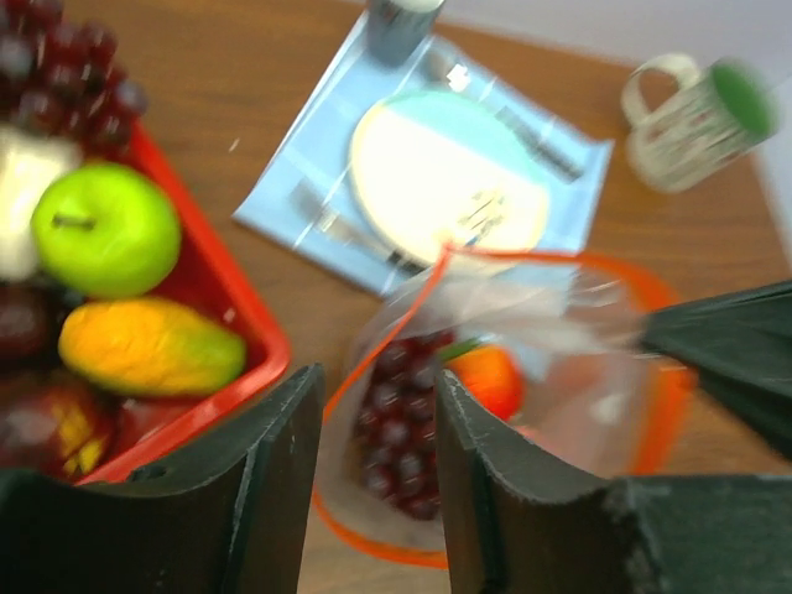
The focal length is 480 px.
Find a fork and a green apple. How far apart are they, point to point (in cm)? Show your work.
Fork: at (319, 213), depth ≈ 41.9 cm
Green apple: at (105, 225), depth ≈ 26.8 cm
Difference in the image plane ≈ 10.0 cm
Depth difference = 41.9 - 26.8 = 15.1 cm
Distance = sqrt(difference in the image plane^2 + depth difference^2) = sqrt(10.0^2 + 15.1^2) = 18.1 cm
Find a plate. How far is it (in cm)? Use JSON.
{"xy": [441, 172], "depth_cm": 47.4}
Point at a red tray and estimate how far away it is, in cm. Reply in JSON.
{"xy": [207, 281], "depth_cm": 32.9}
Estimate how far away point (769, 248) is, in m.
0.627
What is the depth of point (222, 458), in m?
0.079
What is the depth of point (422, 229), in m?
0.445
